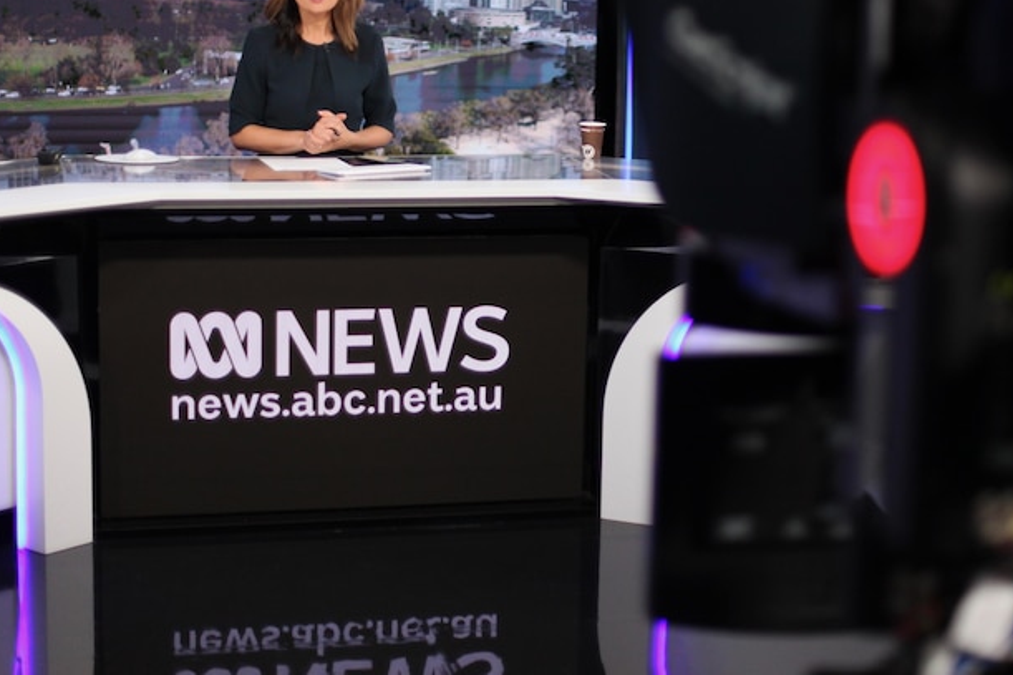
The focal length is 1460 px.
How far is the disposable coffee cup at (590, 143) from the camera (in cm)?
370.9
